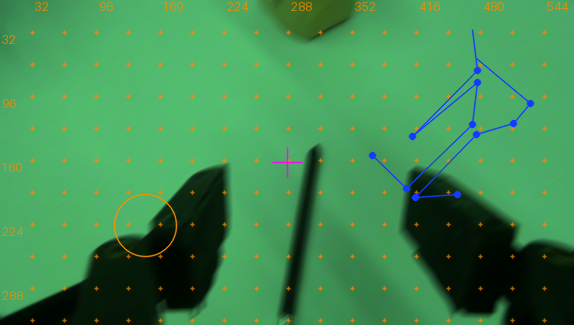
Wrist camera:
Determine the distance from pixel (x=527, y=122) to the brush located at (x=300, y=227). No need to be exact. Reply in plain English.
Around 16 cm.
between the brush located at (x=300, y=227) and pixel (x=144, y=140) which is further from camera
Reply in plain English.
Farther: pixel (x=144, y=140)
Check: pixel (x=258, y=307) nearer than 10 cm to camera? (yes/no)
no
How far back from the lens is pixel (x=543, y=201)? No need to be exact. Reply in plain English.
Roughly 18 cm from the viewpoint.
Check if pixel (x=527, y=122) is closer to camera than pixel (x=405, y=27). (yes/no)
yes
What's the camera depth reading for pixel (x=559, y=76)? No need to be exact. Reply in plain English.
21 cm from the camera.
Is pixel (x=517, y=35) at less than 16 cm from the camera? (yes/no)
no
